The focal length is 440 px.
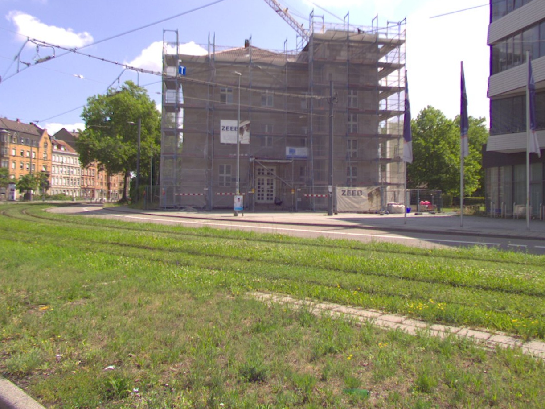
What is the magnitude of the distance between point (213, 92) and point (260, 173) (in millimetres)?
7947

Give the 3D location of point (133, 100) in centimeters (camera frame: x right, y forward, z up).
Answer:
(-2075, 6532, 1511)

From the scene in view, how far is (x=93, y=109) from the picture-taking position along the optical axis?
196 ft

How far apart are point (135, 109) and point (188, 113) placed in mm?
25204

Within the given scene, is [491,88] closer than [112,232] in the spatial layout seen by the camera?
No

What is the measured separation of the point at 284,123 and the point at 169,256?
98.5 ft

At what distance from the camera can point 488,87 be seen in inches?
1221

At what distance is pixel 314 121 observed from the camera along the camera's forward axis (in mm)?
39527

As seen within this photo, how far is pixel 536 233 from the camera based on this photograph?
16.5 m

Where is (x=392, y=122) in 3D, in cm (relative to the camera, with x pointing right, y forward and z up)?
(1025, 3768, 682)

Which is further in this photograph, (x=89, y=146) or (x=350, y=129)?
(x=89, y=146)

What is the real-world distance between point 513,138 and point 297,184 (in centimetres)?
1618

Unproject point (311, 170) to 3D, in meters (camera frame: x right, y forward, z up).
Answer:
(3.16, 36.41, 2.75)

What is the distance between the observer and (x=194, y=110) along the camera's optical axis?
3705 centimetres

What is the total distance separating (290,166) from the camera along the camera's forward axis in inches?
1543

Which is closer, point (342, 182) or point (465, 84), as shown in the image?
point (465, 84)

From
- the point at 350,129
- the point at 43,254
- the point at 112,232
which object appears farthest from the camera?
the point at 350,129

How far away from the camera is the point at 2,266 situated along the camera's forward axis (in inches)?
336

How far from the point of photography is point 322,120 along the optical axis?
39.0 metres

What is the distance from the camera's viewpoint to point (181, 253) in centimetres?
1103

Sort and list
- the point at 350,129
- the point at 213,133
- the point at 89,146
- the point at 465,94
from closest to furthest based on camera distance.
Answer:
the point at 465,94 → the point at 213,133 → the point at 350,129 → the point at 89,146

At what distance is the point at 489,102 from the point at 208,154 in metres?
22.0

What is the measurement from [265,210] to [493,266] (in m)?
28.7
